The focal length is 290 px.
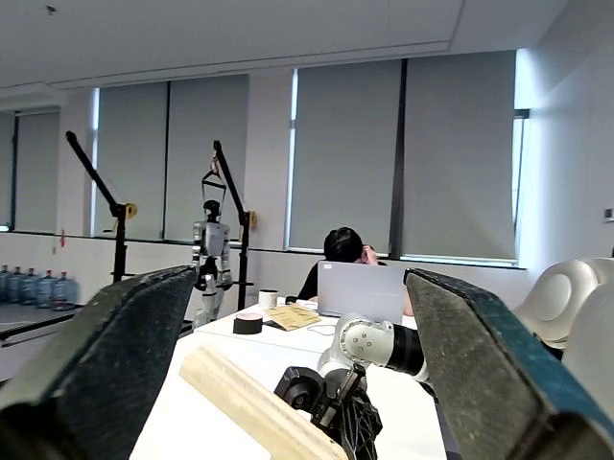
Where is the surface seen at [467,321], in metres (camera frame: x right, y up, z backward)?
(0.036, -0.016, -0.066)

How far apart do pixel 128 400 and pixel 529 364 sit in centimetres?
8.0

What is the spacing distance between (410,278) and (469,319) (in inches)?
1.35

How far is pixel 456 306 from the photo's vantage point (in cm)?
7.1

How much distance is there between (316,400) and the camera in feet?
1.093

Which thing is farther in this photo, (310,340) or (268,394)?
(310,340)

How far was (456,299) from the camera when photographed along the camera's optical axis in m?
0.071

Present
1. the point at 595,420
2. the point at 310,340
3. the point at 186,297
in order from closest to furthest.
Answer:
the point at 595,420, the point at 186,297, the point at 310,340

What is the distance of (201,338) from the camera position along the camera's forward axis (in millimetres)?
849

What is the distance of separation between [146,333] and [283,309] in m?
1.011

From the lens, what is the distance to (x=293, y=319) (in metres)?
1.004

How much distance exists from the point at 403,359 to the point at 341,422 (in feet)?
0.384

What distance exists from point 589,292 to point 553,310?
3.6cm

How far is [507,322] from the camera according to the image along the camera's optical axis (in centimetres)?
6.1

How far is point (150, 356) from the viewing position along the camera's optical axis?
0.071 metres

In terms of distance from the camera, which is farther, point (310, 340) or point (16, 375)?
point (310, 340)

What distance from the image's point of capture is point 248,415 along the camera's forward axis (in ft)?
0.856

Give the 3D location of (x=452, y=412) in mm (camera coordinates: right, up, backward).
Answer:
(35, -39, -70)

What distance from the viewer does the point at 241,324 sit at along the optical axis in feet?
2.926

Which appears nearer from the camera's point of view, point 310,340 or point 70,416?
point 70,416

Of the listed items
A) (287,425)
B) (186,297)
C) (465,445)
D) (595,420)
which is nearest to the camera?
(595,420)

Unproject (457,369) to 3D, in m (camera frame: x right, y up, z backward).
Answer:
(0.035, -0.028, -0.069)

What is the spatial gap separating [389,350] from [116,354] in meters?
0.359
